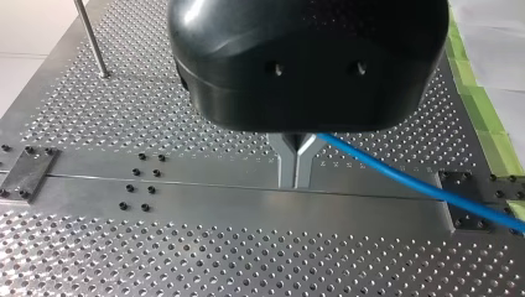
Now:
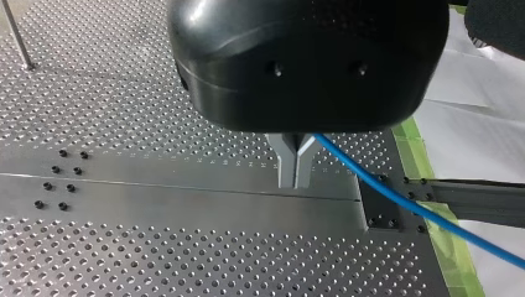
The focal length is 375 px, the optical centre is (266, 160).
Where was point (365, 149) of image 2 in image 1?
[445, 145]
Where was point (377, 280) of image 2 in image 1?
[468, 285]
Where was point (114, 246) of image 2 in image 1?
[195, 246]
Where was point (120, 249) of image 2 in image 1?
[202, 249]
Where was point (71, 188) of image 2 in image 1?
[151, 190]
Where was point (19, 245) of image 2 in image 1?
[107, 245]
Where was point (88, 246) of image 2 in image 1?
[171, 246]
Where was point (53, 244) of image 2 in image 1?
[138, 244]
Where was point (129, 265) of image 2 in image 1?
[211, 265]
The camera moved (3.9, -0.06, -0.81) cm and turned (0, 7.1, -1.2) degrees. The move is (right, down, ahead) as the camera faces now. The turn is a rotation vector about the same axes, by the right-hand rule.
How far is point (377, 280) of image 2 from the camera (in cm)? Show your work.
Match in image 1: (468, 285)
Lens distortion: small
Corrected for the turn = (468, 285) rotated by (0, -7.1, 1.2) degrees = (409, 282)
Shift in x = 409 − 377 = 32 px
Pixels from centre = 409 − 266 = 143 px
Depth = (focal length × move right − pixels from centre × move ahead) ÷ shift = (375 × 3.9 − 143 × (-0.81)) ÷ 32 = (1462.5 − (-115.83)) ÷ 32 = 1578.33 ÷ 32 = 49.3 cm
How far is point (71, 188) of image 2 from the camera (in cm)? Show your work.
Match in image 1: (151, 190)
Lens distortion: small
Corrected for the turn = (151, 190) rotated by (0, -7.1, 1.2) degrees = (97, 188)
Shift in x = 97 − 71 = 26 px
Pixels from centre = 97 − 266 = -169 px
Depth = (focal length × move right − pixels from centre × move ahead) ÷ shift = (375 × 3.9 − (-169) × (-0.81)) ÷ 26 = (1462.5 − 136.89) ÷ 26 = 1325.61 ÷ 26 = 51.0 cm
